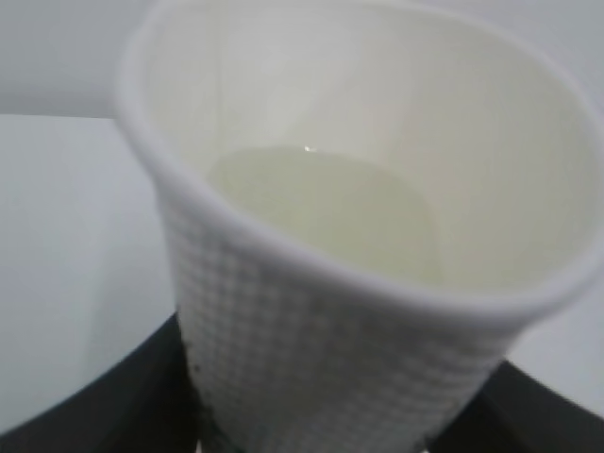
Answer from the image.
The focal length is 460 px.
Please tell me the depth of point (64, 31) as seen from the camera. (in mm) 253 mm
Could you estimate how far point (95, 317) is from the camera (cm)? 16.6 cm
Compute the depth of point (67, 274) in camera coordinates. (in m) 0.178 m
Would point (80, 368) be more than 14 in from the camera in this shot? Nope
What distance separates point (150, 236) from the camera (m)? 0.201 m
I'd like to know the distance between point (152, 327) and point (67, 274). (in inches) 1.6 in
